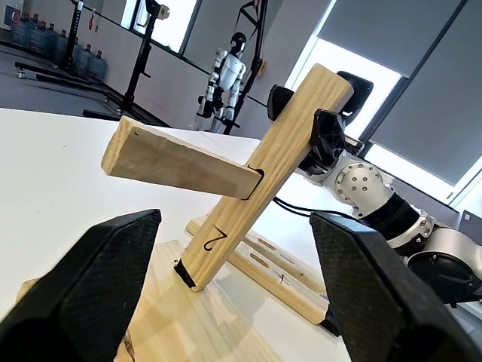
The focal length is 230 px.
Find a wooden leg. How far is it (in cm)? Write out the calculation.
Position in the image: (282, 150)
Opposite edges: (183, 279), (336, 76)
Apparent size = √((336 − 183)² + (279 − 76)²) = 254 px
True size ≈ 23.2 cm
Distance = focal length × true size ÷ apparent size = 230 × 23.2 ÷ 254 = 21.0 cm
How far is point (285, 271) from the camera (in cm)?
32.1
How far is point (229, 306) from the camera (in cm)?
22.1
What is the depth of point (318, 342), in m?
0.277
